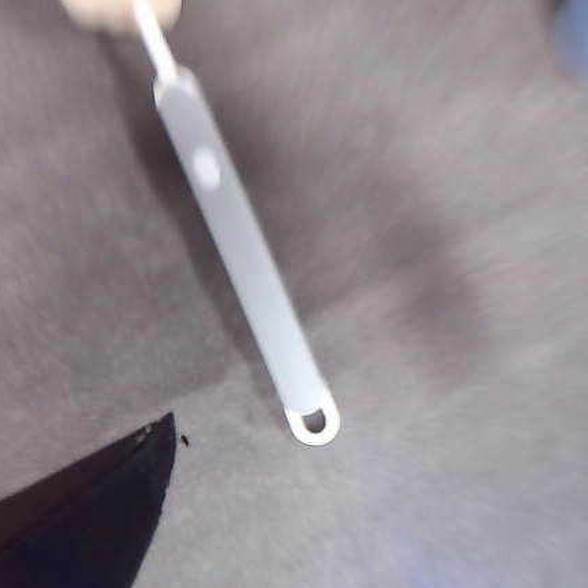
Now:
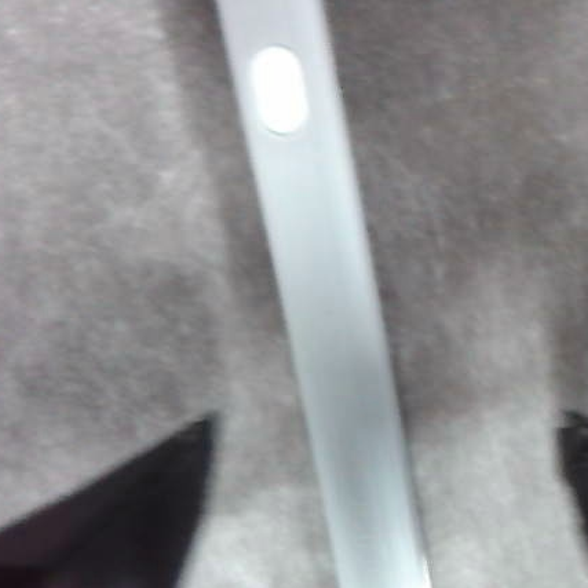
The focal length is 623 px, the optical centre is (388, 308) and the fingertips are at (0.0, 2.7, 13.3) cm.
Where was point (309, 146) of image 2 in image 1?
[224, 191]
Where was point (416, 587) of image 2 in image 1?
[322, 395]
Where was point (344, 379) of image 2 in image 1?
[256, 273]
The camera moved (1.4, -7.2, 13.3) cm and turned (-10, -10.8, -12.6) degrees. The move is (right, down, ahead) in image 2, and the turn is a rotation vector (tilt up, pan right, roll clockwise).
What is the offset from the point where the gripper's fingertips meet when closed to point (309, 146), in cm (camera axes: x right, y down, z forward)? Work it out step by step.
Match in image 1: (224, 191)
Lens distortion: small
Without the rotation = (224, 191) rotated by (10, 10.8, 12.6) degrees = (381, 57)
Parallax in y = 57 - 146 = -89 px
Pixels from centre = 57 - 308 = -251 px
Depth = (focal length × move down - pixels from centre × move ahead) / parallax = (623 × (-7.2) - (-251) × 13.3) / (-89) = (-4485.6 - (-3338.3)) / (-89) = -1147.3 / (-89) = 12.9 cm
Right of the camera = (x - centre x) × depth / focal length = (309 - 388) × 12.9 / 623 = -1.6 cm
Down from the camera = (y - centre y) × depth / focal length = (146 - 308) × 12.9 / 623 = -3.4 cm
From the fingertips = (right, down, depth) - fingertips = (-1.6, -3.4, 12.9) - (0.0, 2.7, 13.3) = (-1.6, -6.1, -0.4) cm
Between the fingers? no
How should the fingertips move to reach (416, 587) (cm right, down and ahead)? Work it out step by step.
Match in image 1: (322, 395)
Lens distortion: small
Without the rotation = (322, 395) rotated by (10, 10.8, 12.6) degrees = (434, 283)
Parallax in y = 283 - 587 = -304 px
Pixels from centre = 283 - 308 = -25 px
Depth = (focal length × move down - pixels from centre × move ahead) / parallax = (623 × (-7.2) - (-25) × 13.3) / (-304) = (-4485.6 - (-332.5)) / (-304) = -4153.1 / (-304) = 13.7 cm
Right of the camera = (x - centre x) × depth / focal length = (416 - 388) × 13.7 / 623 = 0.6 cm
Down from the camera = (y - centre y) × depth / focal length = (587 - 308) × 13.7 / 623 = 6.1 cm
From the fingertips = (right, down, depth) - fingertips = (0.6, 6.1, 13.7) - (0.0, 2.7, 13.3) = (0.6, 3.4, 0.4) cm
Between the fingers? no
